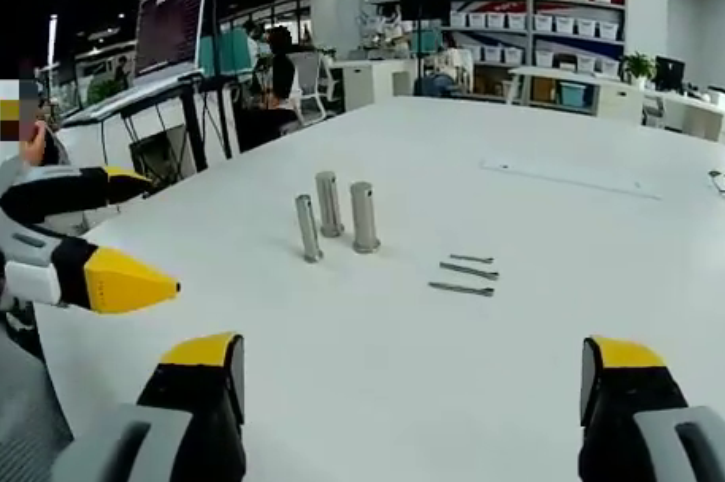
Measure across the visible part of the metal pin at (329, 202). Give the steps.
True size ≈ 6.7 cm
Endpoints: (326, 171), (333, 236)
Size in pixels = √((333 - 326)² + (236 - 171)²) = 65 px
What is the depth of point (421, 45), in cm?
369.7
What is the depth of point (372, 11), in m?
5.512
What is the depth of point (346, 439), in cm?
14.3
